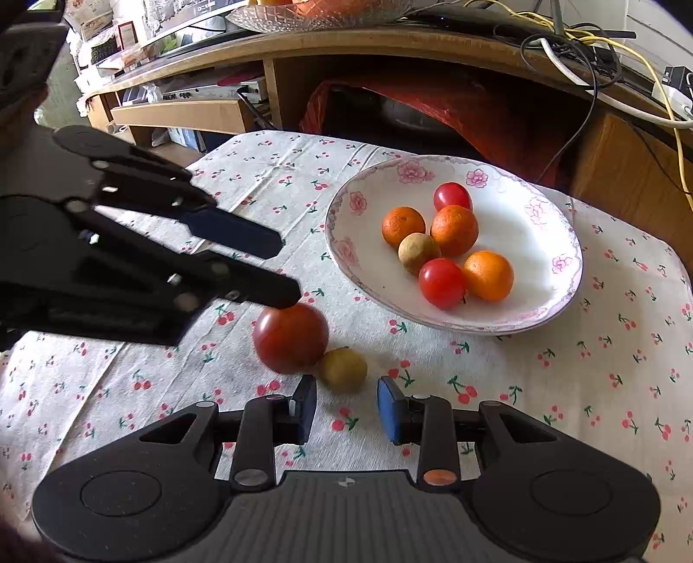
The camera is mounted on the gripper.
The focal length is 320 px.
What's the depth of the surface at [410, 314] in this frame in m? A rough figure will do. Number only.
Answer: 0.16
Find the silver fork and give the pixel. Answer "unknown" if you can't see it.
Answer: unknown
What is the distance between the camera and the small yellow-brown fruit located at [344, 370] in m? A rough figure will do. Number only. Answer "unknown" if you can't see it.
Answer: 0.16
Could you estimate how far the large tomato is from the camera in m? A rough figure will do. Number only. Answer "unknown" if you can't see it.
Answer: 0.16
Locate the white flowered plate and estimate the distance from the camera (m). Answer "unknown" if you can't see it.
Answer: [520, 208], 0.23 metres
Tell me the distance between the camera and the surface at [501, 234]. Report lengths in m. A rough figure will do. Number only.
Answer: 0.23
